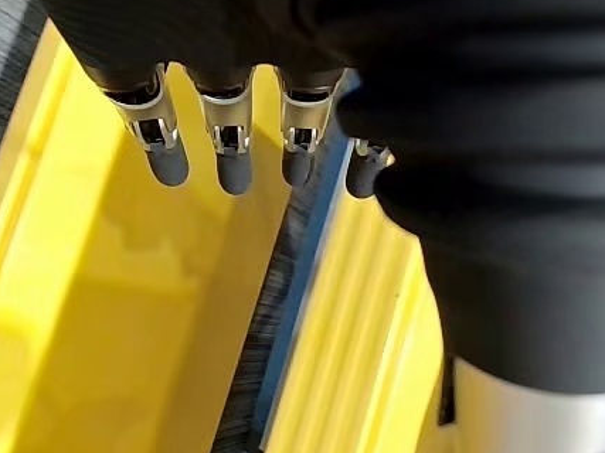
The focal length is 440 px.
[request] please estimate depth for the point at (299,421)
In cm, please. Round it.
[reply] roughly 18 centimetres
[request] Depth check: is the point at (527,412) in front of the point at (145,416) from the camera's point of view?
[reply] yes
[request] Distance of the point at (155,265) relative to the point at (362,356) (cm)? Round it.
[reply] roughly 32 centimetres
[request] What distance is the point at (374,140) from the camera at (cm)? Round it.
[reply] roughly 7 centimetres
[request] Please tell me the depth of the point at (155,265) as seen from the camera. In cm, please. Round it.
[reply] roughly 44 centimetres
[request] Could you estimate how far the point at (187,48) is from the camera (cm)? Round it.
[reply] roughly 9 centimetres
